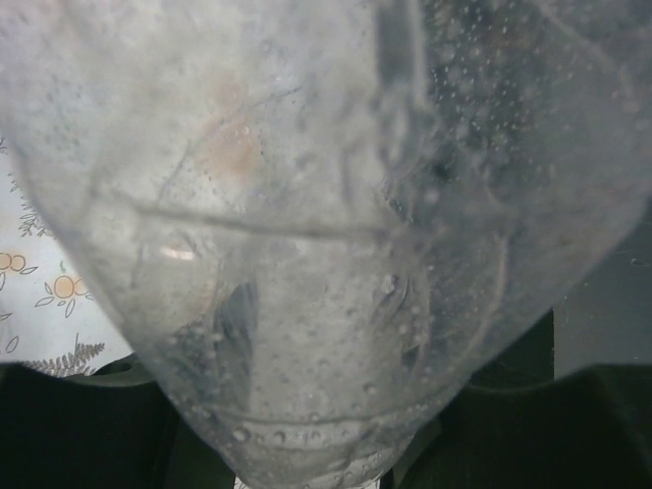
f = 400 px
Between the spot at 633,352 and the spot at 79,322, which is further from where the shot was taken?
The spot at 633,352
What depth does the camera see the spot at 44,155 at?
0.224 metres
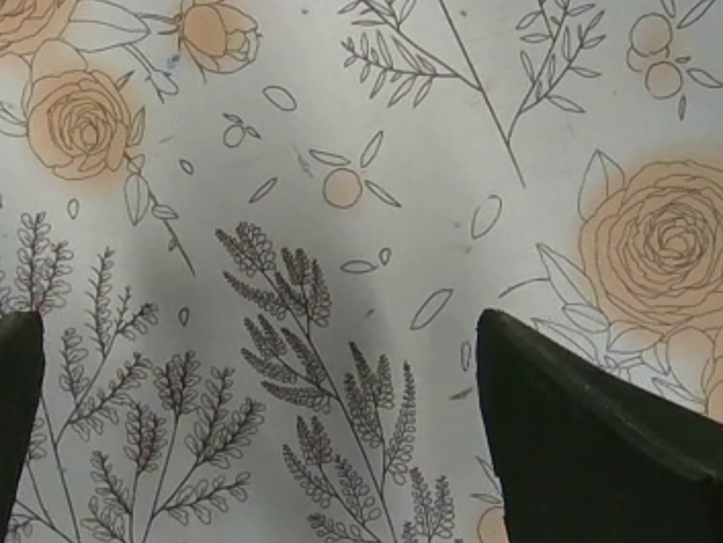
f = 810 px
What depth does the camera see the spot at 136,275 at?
0.191 metres
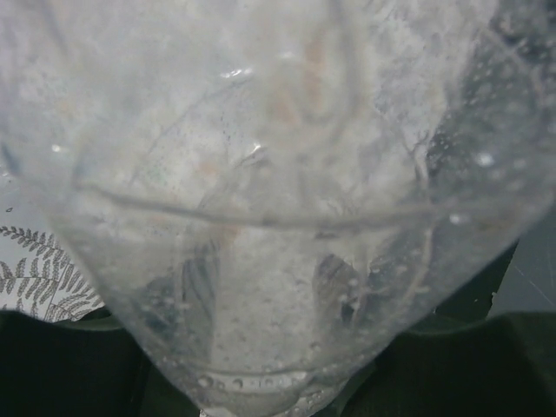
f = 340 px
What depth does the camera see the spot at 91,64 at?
0.221 metres
